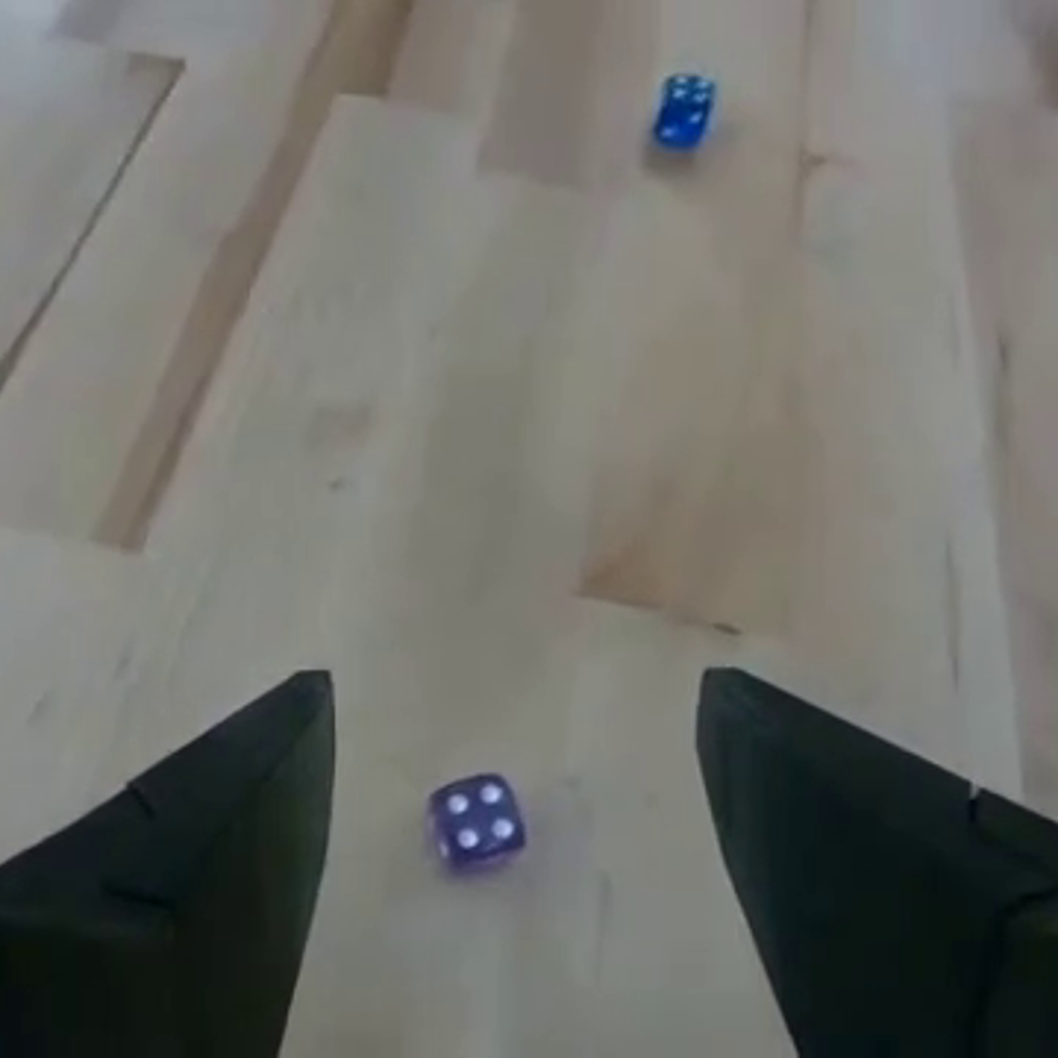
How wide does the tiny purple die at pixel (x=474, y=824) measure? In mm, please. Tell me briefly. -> 14 millimeters
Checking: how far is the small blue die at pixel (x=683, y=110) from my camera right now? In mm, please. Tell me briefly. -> About 260 millimeters.
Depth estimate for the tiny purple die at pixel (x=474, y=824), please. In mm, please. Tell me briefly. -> 159 millimeters from the camera.
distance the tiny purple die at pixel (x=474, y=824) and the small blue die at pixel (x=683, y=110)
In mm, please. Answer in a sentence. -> That's roughly 203 millimeters.
